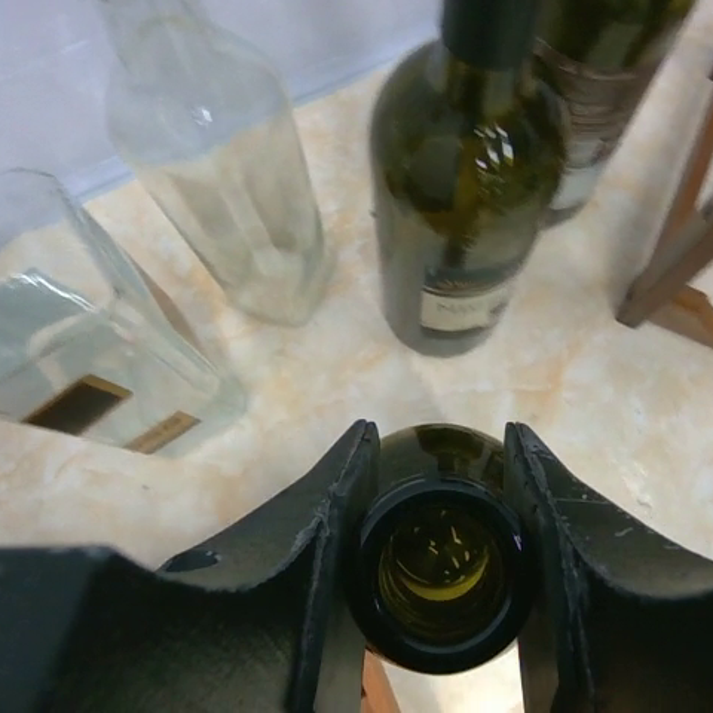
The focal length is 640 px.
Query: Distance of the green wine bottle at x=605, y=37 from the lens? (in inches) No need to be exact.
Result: About 10 inches
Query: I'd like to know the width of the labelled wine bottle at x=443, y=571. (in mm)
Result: About 28 millimetres
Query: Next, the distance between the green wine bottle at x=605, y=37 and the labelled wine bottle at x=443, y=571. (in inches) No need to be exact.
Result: About 9 inches
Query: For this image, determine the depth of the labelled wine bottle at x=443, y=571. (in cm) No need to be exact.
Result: About 10 centimetres
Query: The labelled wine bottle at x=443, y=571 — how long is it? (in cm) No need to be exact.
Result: About 4 centimetres
